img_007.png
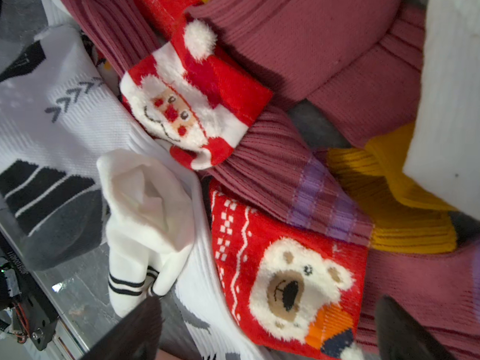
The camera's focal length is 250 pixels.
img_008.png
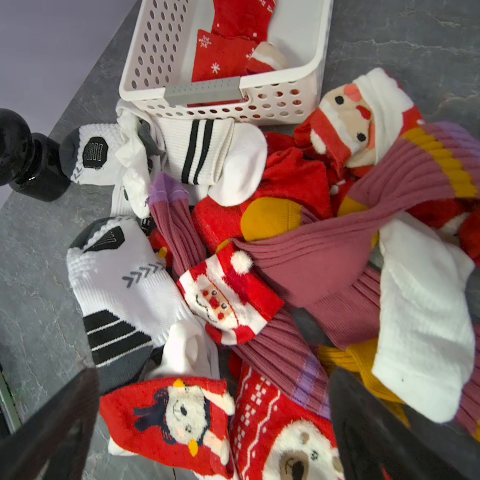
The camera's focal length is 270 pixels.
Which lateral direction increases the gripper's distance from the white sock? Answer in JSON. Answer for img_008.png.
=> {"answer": "left"}
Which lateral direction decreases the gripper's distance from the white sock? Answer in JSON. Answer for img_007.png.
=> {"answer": "left"}
